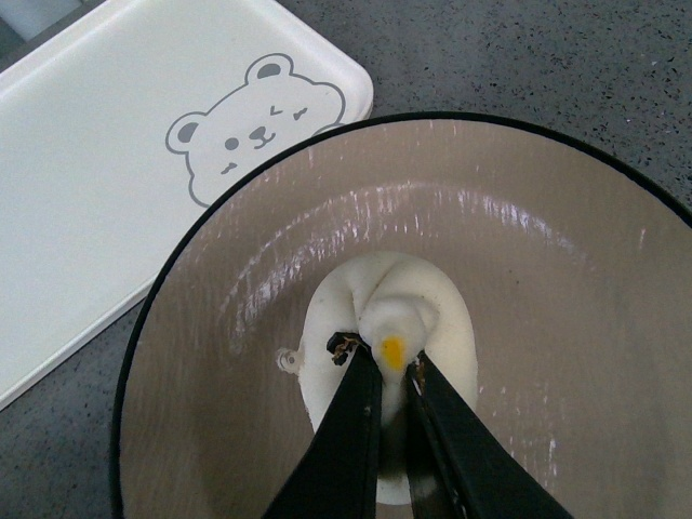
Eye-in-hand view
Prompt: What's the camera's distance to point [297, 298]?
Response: The depth is 18.5 cm.

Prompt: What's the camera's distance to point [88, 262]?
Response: The depth is 25.8 cm.

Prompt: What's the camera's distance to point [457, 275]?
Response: The depth is 17.5 cm.

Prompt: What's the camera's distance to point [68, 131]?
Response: The depth is 31.9 cm.

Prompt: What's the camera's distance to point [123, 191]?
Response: The depth is 27.7 cm.

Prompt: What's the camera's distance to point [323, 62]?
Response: The depth is 27.8 cm.

